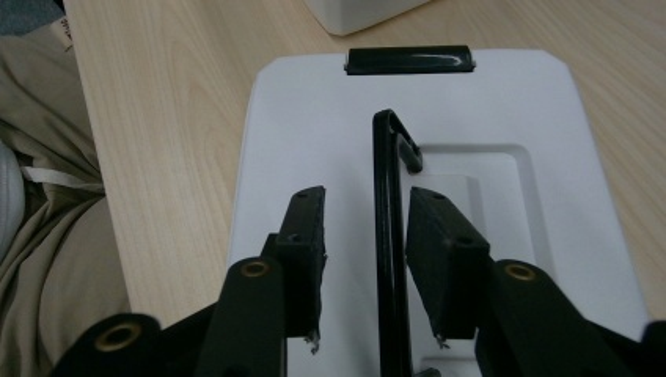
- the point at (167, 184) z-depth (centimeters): 20
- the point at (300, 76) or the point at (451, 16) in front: point at (300, 76)
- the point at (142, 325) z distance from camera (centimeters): 6
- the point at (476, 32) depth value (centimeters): 23
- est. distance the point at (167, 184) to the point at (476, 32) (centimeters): 22
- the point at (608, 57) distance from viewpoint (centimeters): 22
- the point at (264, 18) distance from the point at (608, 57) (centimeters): 23
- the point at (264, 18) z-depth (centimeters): 24
